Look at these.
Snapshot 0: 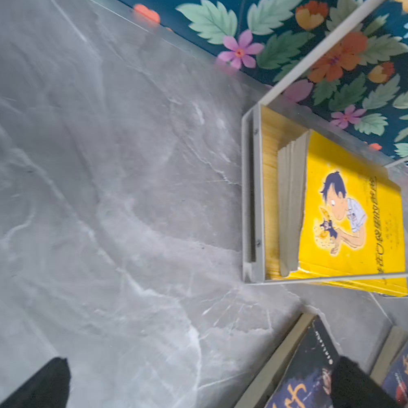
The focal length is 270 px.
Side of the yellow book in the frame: right.
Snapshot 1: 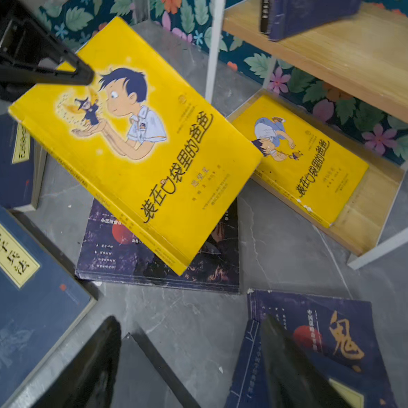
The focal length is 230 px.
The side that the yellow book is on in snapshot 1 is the left.
